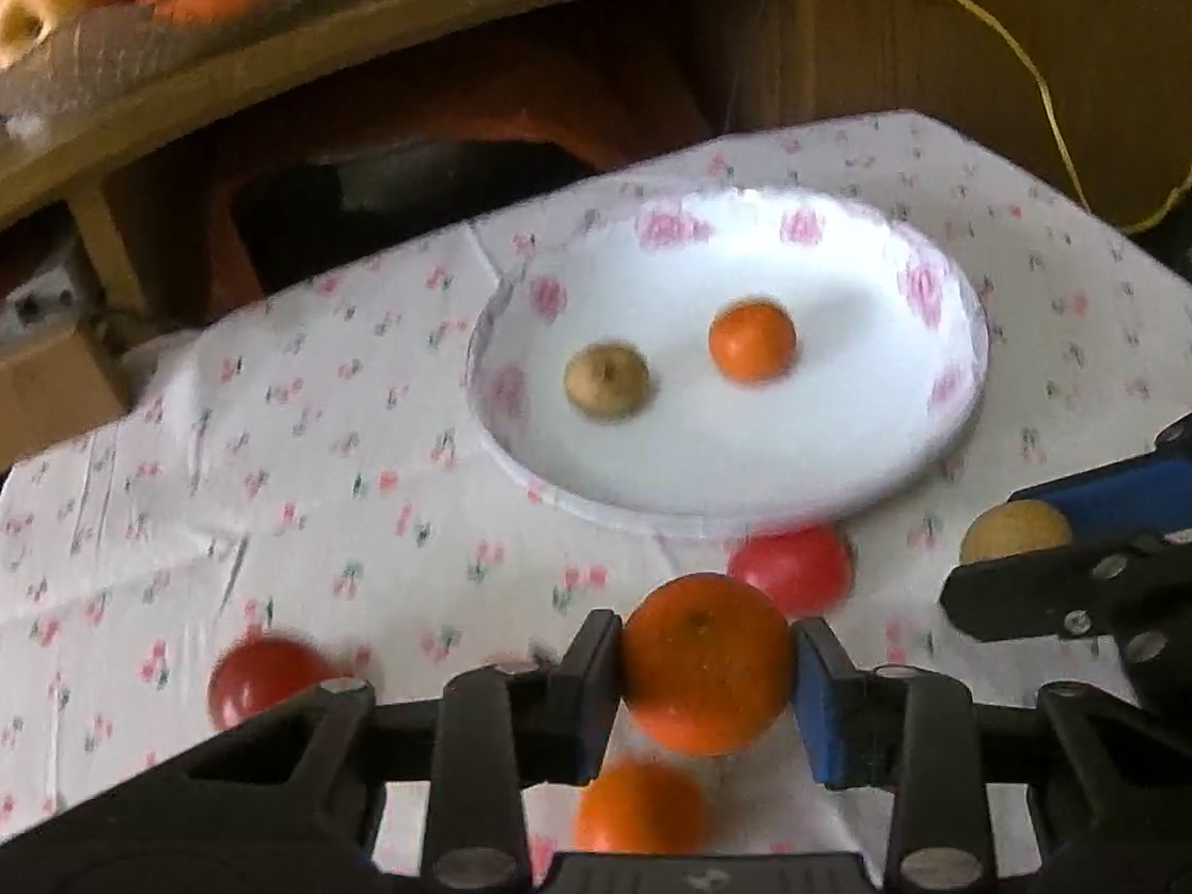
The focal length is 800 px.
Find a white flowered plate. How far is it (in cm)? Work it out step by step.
Pixel: (887, 377)
Edges: (468, 364), (986, 364)
Span in pixels = 986 - 468 = 518 px
Actual span ≈ 17.6 cm
Depth = focal length · actual span / span in pixels = 800 · 17.6 / 518 = 27.2 cm
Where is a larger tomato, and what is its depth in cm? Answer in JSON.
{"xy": [803, 570], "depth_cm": 21.6}
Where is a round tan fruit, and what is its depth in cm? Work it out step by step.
Pixel: (607, 377)
Edges: (564, 380), (651, 380)
Span in pixels = 651 - 564 = 87 px
Actual span ≈ 3.0 cm
Depth = focal length · actual span / span in pixels = 800 · 3.0 / 87 = 27.6 cm
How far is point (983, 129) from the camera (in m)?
0.503
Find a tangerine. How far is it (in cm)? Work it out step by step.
Pixel: (708, 647)
Edges: (707, 573), (707, 755)
Span in pixels = 755 - 573 = 182 px
Actual span ≈ 3.4 cm
Depth = focal length · actual span / span in pixels = 800 · 3.4 / 182 = 14.9 cm
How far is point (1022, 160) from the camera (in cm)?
53.3
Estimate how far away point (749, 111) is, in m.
0.526
